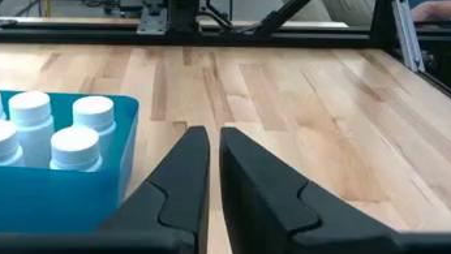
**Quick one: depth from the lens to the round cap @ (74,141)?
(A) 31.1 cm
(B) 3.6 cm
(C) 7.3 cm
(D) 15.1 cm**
(A)

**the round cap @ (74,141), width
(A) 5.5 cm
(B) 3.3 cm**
(B)

